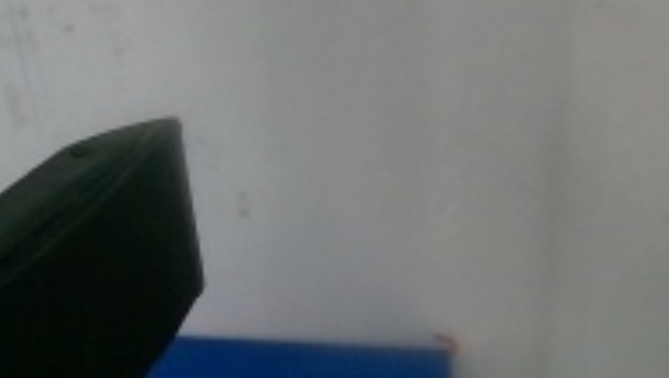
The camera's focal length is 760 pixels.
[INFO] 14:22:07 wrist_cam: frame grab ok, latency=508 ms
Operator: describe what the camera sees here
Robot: A dark, angular piece sticks in from the left in front of a plain greyish-white surface with a few faint marks, and part of a flat blue object shows at the bottom.
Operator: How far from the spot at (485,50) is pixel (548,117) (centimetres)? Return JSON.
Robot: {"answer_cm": 3.2}
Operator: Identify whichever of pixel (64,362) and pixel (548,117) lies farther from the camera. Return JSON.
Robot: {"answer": "pixel (548,117)"}
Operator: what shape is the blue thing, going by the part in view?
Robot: The visible part looks like a flat rectangle with a straight top edge.
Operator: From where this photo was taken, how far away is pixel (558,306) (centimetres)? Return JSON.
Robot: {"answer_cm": 28.3}
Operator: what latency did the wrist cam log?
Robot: The wrist cam logged a latency of 508 ms.
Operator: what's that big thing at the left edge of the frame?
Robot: a dark gripper finger, most likely
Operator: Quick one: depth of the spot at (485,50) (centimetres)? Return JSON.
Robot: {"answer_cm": 25.1}
